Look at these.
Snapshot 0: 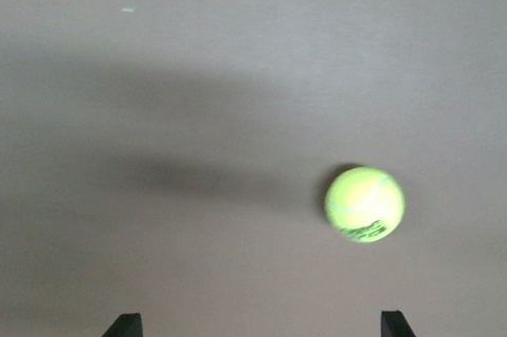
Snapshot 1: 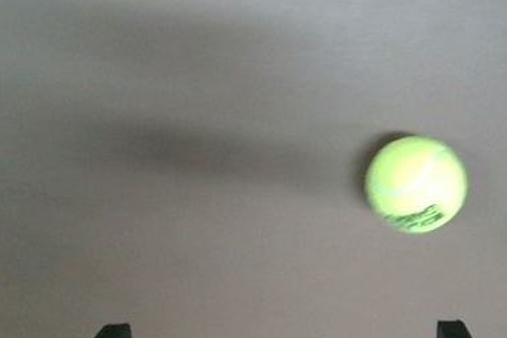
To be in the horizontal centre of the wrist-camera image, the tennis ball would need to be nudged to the left.
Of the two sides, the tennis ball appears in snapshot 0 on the right.
